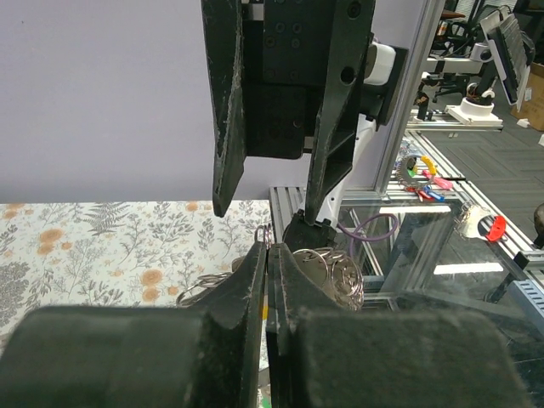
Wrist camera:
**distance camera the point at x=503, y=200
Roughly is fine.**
Approximately 2.44 m.

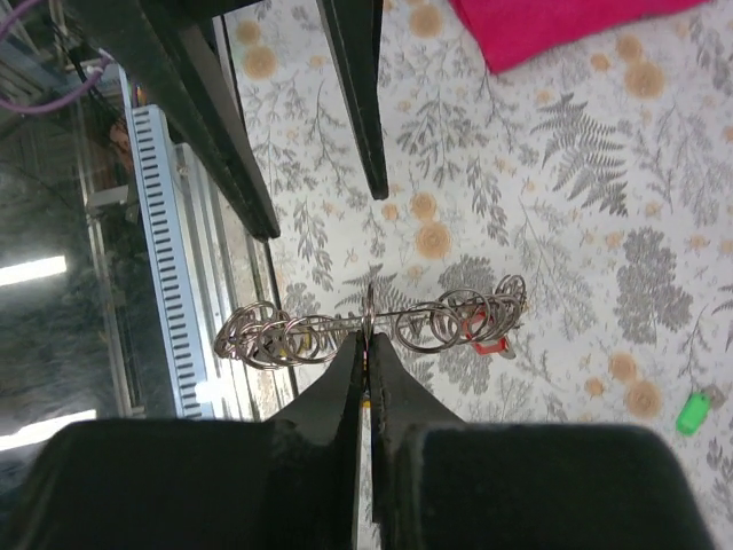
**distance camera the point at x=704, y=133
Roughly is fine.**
Approximately 0.51 m.

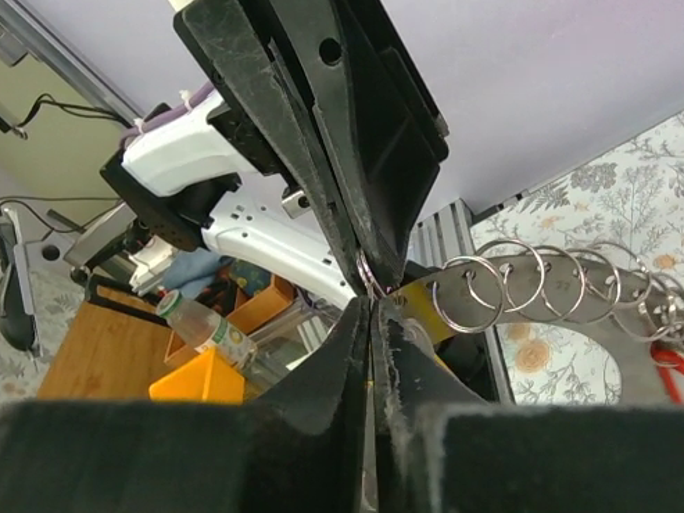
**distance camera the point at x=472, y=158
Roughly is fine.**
Approximately 0.78 m.

